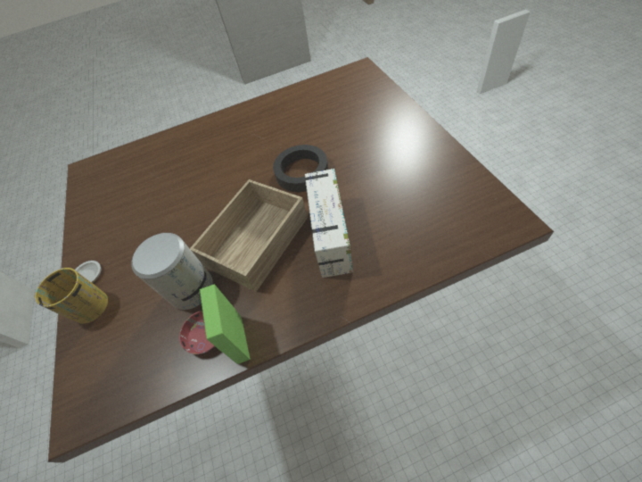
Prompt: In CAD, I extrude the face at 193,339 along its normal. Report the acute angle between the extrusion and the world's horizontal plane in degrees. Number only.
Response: 89

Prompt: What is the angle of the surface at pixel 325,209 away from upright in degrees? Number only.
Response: 90

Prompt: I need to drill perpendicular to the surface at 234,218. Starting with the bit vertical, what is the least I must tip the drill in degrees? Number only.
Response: 89

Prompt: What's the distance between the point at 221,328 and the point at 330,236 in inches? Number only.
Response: 7

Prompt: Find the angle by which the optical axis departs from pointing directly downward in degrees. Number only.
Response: 35

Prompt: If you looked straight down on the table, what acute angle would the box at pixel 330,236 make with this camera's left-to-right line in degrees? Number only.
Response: 83

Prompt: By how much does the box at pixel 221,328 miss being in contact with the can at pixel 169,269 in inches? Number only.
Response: 2

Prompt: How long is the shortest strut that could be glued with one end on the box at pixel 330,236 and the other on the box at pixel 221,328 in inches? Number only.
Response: 5

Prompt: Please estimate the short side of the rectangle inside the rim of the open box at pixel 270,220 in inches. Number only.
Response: 4

